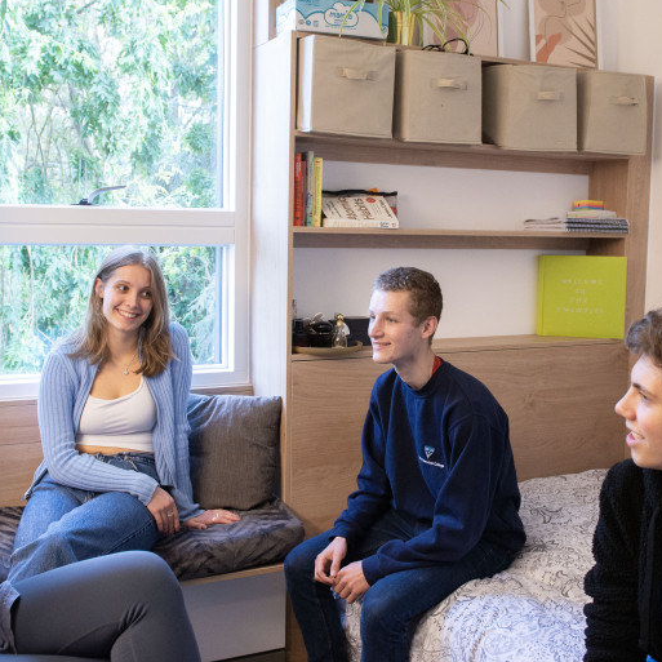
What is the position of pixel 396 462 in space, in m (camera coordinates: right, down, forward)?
(0.17, 0.35, 2.28)

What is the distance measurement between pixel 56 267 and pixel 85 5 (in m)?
0.80

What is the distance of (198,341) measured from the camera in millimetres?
2878

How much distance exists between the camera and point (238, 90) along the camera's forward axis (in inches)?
110

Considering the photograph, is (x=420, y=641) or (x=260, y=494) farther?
(x=260, y=494)

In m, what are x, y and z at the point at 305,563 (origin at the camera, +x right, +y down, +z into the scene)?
(-0.07, 0.61, 2.28)

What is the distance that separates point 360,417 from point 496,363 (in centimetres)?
55

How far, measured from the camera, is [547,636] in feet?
6.07

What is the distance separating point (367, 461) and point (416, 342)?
406 millimetres

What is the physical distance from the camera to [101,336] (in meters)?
2.40

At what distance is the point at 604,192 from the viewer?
330cm

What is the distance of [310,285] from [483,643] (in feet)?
4.45

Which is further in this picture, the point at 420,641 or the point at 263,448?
the point at 263,448

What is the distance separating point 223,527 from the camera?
2.42 metres

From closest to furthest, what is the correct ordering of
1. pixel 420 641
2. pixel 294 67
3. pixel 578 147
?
pixel 420 641 → pixel 294 67 → pixel 578 147

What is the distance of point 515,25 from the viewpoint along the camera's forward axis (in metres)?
3.15

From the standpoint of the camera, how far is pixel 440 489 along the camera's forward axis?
209 cm

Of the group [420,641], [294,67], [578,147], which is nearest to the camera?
[420,641]

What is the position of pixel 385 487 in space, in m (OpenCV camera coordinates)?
(0.15, 0.42, 2.36)

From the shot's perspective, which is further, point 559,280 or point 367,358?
point 559,280

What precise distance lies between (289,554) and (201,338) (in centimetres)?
85

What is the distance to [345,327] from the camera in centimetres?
272

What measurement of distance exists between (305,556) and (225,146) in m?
1.36
